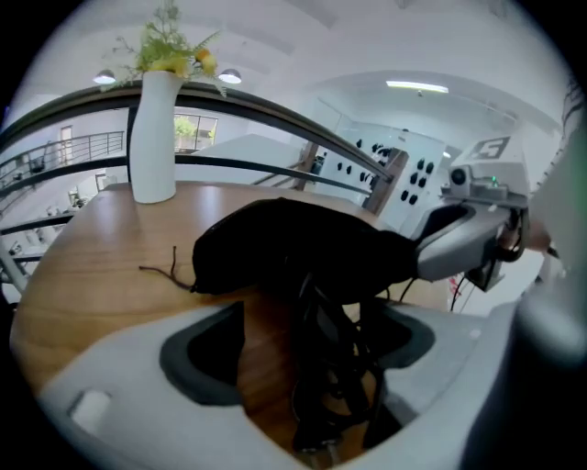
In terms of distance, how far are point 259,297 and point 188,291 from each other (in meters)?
0.074

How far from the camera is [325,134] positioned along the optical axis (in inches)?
21.96

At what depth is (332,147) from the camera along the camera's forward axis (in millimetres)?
649

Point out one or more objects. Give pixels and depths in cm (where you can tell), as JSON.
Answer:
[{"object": "black cord", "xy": [330, 367]}, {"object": "bag", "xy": [293, 248]}, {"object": "thin drawstring", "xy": [172, 276], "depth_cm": 11.6}]

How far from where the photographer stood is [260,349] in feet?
0.316

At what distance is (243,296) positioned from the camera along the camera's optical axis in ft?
0.439

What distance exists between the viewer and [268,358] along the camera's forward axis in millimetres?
91

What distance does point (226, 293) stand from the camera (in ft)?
0.418

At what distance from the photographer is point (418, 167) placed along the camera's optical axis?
2899 millimetres

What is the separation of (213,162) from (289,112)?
328 mm

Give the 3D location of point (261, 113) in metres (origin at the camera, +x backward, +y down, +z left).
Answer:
(-0.371, -0.408, 0.128)

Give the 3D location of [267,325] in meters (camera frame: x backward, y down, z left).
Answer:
(-0.117, 0.088, 0.031)

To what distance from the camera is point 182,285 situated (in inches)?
4.45
